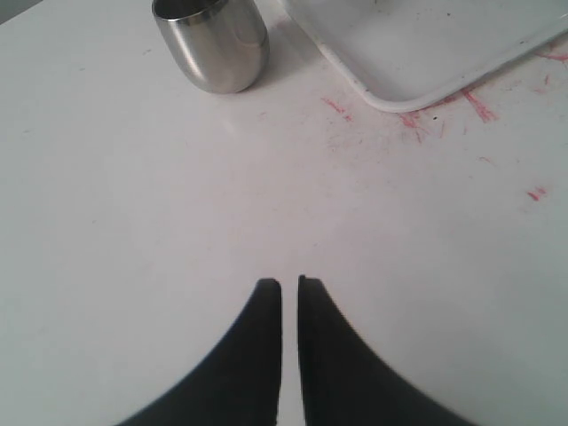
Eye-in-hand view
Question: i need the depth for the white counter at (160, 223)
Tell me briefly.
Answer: 38.2 centimetres.

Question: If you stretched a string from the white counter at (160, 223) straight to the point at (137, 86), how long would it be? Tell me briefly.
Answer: Approximately 21.4 centimetres.

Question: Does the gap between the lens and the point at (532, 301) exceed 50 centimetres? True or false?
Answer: False

